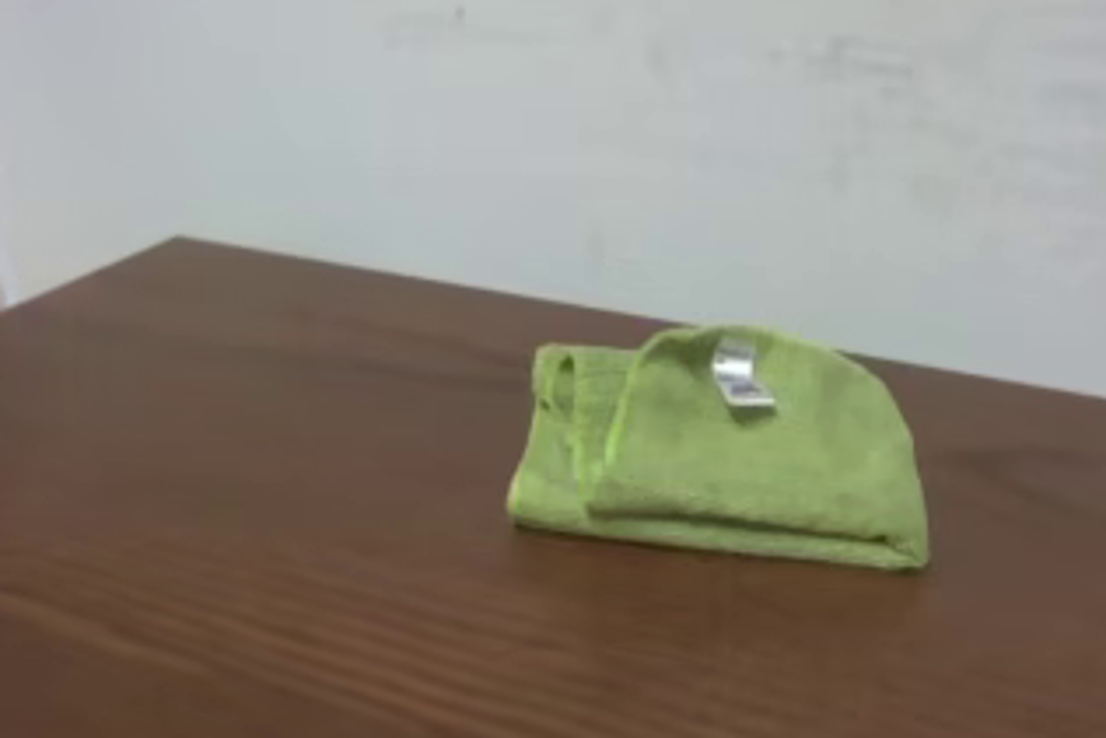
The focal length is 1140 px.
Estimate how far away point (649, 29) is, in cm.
62.6
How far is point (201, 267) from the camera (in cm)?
69.7
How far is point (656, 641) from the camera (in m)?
0.405
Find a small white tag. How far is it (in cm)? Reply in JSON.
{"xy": [747, 393], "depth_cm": 49.0}
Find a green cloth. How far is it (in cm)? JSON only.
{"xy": [663, 470], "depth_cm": 45.5}
